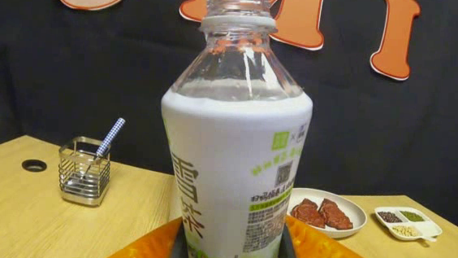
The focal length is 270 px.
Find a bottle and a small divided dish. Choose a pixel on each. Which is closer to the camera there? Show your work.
Bottle: at (236, 104), depth ≈ 8.0 cm
Small divided dish: at (427, 230), depth ≈ 38.7 cm
Compare the depths: 8.0 < 38.7
Answer: bottle
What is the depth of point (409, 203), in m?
0.567
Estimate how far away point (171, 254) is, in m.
0.102
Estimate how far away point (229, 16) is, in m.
0.088
